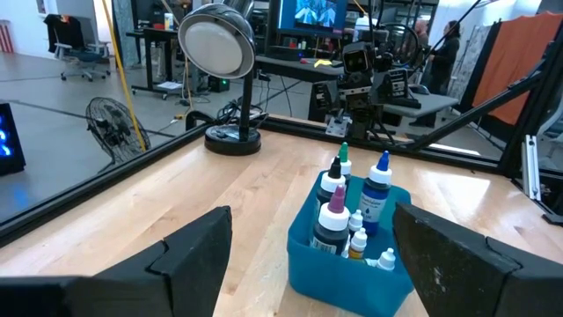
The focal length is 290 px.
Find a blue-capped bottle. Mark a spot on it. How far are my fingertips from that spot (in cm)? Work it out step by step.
Where the fingertips would meet: pixel (310, 211), depth ≈ 11.0 cm
Blue-capped bottle: pixel (376, 187), depth ≈ 36.5 cm
Ahead = object depth - fingertip depth = 36.5 - 11.0 = 25.5 cm
Right of the fingertips ≈ 10.8 cm
Down from the fingertips ≈ 1.5 cm
Total distance = √(ahead² + right² + down²) = √(25.5² + 10.8² + 1.5²) = 27.7 cm
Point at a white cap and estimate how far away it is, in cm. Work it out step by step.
Location: (332, 221)
Opposite edges: (319, 213), (348, 221)
Span in pixels = √((348 - 319)² + (221 - 213)²) = 30 px
Actual span ≈ 3.0 cm
Distance = focal length × actual span / span in pixels = 290 × 3.0 / 30 = 29.0 cm
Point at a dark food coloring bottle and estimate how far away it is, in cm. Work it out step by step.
Location: (329, 240)
Opposite edges: (320, 214), (348, 222)
Span in pixels = √((348 - 320)² + (222 - 214)²) = 29 px
Actual span ≈ 2.9 cm
Distance = focal length × actual span / span in pixels = 290 × 2.9 / 29 = 29.0 cm
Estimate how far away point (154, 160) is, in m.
0.552
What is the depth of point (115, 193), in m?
0.440
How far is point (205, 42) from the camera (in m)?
0.506
